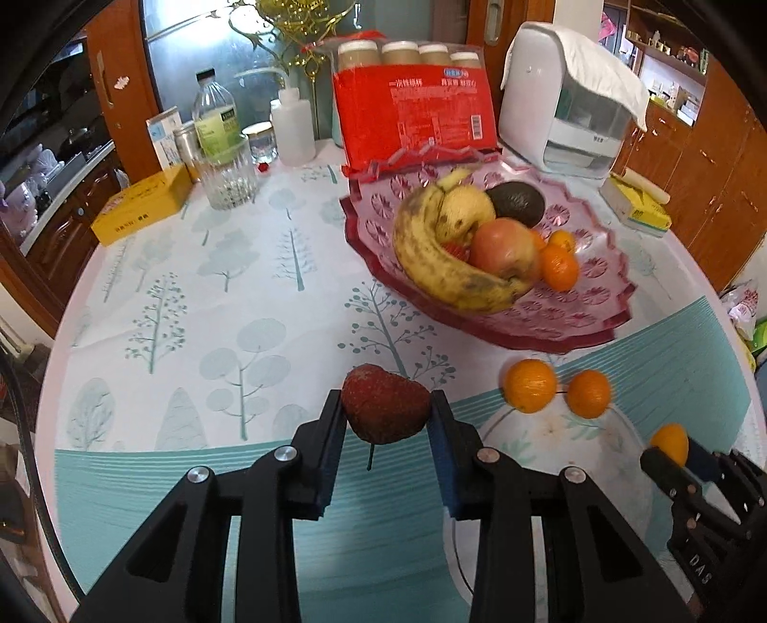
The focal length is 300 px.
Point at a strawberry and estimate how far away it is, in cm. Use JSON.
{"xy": [387, 407], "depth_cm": 9.9}
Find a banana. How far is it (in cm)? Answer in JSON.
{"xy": [446, 278], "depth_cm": 18.5}
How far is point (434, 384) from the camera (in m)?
0.215
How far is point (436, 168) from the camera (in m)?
0.302
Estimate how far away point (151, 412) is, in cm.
18.9
